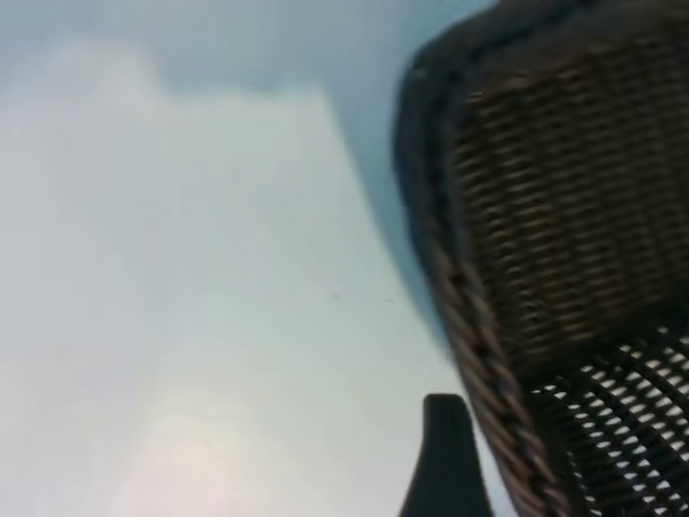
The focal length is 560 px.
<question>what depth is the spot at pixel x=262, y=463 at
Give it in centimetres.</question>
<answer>24.8 cm</answer>
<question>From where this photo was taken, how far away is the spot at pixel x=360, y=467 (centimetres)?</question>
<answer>26.0 cm</answer>
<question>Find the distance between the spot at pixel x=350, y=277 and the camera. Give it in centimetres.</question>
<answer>24.5 cm</answer>
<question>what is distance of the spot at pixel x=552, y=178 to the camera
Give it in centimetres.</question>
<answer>26.9 cm</answer>
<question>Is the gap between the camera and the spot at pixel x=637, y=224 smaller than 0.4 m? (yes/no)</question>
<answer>Yes</answer>
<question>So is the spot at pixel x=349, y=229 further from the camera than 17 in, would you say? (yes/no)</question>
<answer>No</answer>
